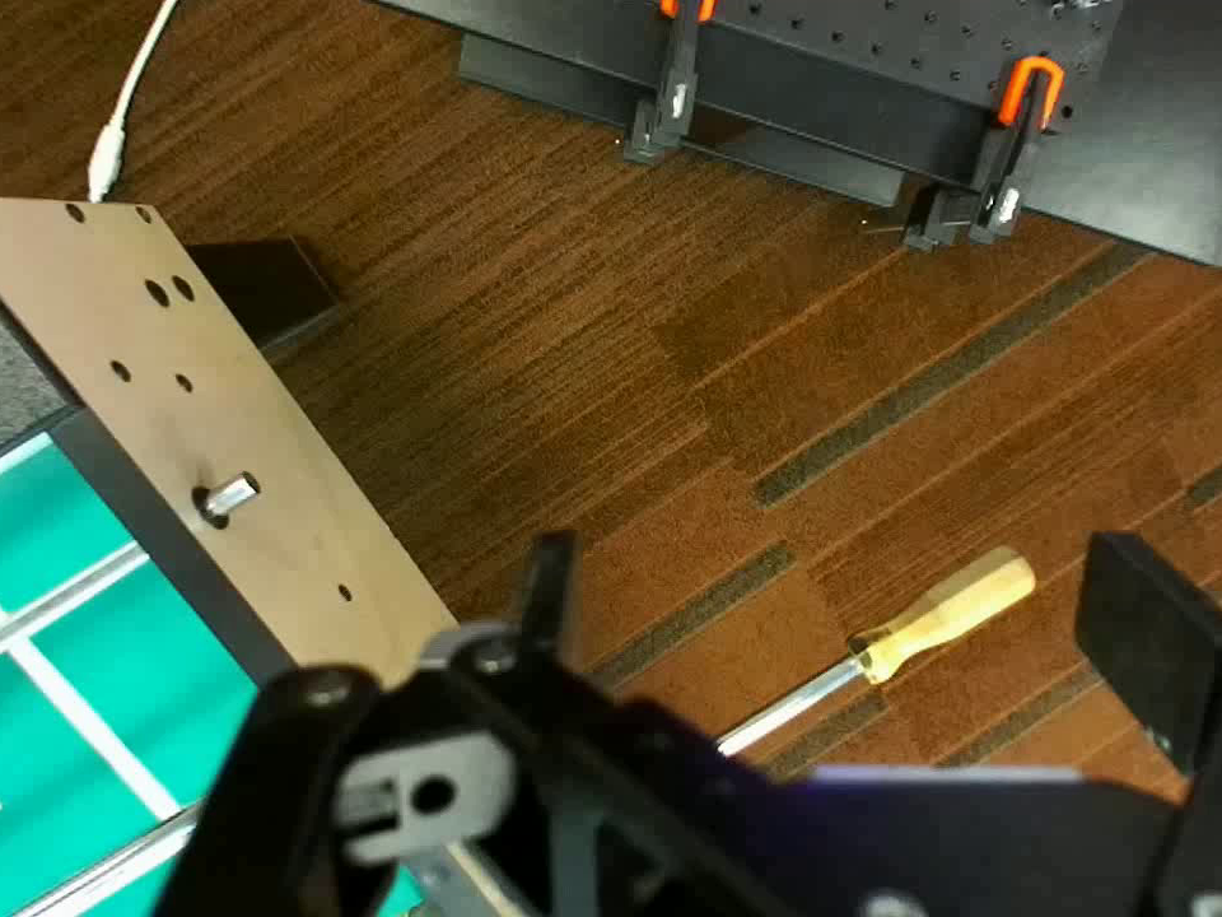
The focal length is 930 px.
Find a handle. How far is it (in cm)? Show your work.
Position in the image: (992, 581)
Opposite edges: (861, 664), (1026, 562)
Size in pixels = √((1026 − 861)² + (664 − 562)²) = 194 px
True size ≈ 12.1 cm
Depth = focal length × true size ÷ size in pixels = 930 × 12.1 ÷ 194 = 58.0 cm
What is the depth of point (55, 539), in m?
0.497
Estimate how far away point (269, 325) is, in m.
1.009
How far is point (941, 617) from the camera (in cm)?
57.7
